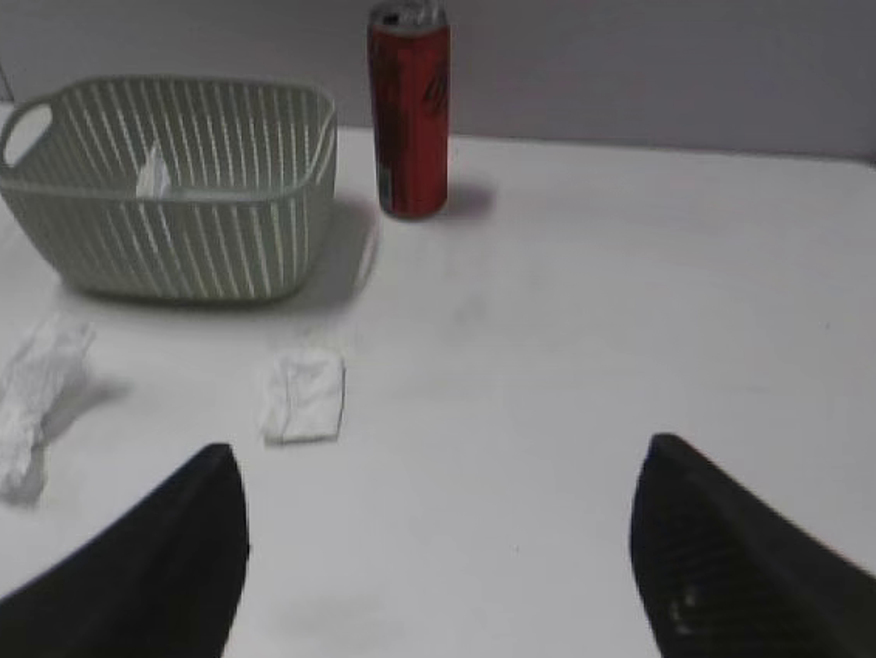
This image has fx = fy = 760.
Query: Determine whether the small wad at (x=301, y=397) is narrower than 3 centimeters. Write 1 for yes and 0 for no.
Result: 0
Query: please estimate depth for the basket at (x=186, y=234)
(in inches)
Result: Depth: 18.3 inches.
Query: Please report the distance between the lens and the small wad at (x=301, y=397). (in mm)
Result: Around 459 millimeters.
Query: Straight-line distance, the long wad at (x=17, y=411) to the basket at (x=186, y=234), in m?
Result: About 0.137 meters, straight-line.
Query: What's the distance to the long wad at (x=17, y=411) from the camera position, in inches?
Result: The camera is 17.0 inches from the long wad at (x=17, y=411).
